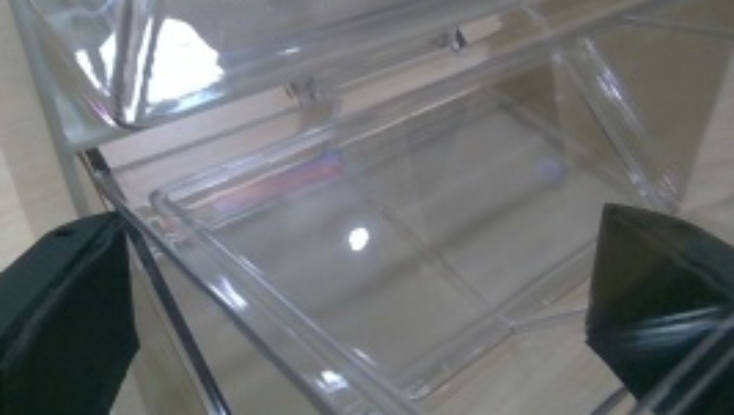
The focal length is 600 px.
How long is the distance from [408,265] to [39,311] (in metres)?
0.202

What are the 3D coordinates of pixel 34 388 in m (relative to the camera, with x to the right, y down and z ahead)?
(-0.038, 0.021, 0.064)

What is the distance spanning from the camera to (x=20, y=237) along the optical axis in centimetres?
23.1

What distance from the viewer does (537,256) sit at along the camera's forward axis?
0.905 ft

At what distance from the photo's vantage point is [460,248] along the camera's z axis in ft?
0.891

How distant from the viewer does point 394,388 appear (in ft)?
0.706

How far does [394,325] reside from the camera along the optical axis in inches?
9.31

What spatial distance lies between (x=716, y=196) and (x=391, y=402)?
0.240 meters

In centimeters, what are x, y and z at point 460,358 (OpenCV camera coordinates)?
(3.4, 5.7, 22.9)

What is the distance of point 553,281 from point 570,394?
5.4 cm

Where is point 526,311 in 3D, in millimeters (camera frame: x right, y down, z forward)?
(64, 42, 250)

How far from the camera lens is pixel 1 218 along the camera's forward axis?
0.774 feet

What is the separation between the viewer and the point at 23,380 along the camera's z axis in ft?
0.203

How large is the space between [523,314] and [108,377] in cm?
19.4

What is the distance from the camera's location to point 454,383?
0.221 metres

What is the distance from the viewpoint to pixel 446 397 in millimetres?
216

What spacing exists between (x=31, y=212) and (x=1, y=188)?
28mm
